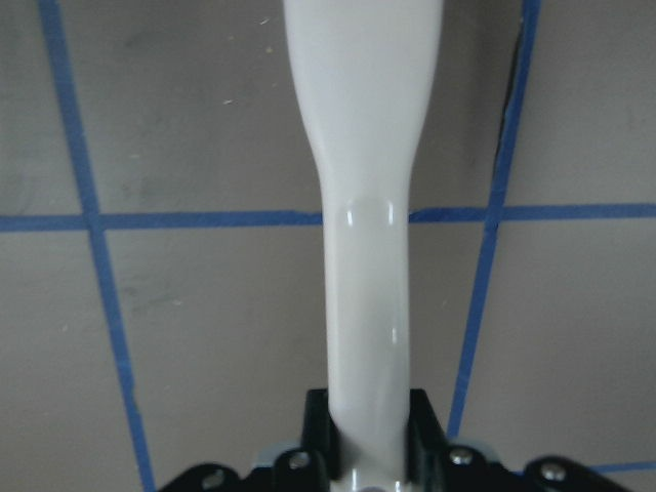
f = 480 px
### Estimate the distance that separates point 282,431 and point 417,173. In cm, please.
22 centimetres.

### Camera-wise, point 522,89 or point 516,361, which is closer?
Point 522,89.

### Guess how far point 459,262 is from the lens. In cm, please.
30 centimetres.

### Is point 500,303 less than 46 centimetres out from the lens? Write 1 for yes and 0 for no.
1

